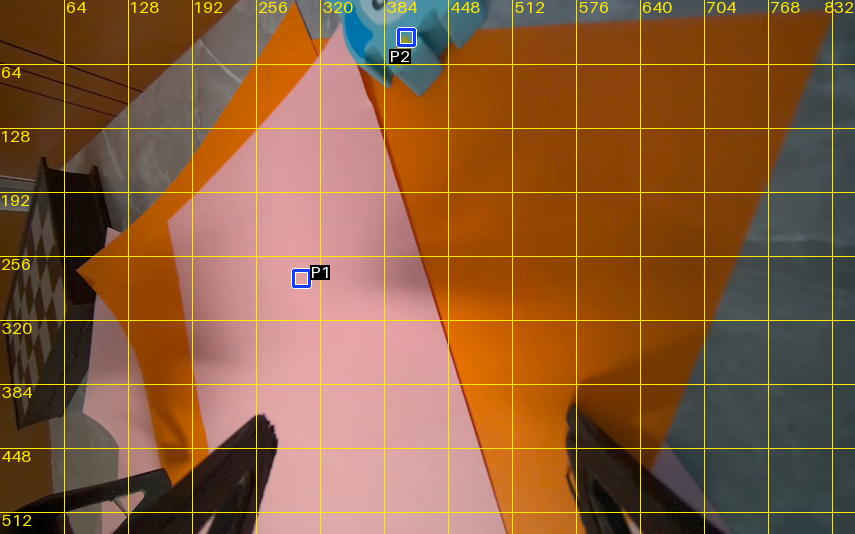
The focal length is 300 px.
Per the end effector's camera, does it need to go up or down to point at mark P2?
Up
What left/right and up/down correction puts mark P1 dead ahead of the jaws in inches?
2.6 inches to the left and 0.2 inches up
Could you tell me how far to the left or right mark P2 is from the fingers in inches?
0.2 inches to the left
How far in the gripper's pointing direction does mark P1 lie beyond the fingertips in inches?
Roughly 3.3 inches
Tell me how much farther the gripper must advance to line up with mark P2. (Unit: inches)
Roughly 2.9 inches
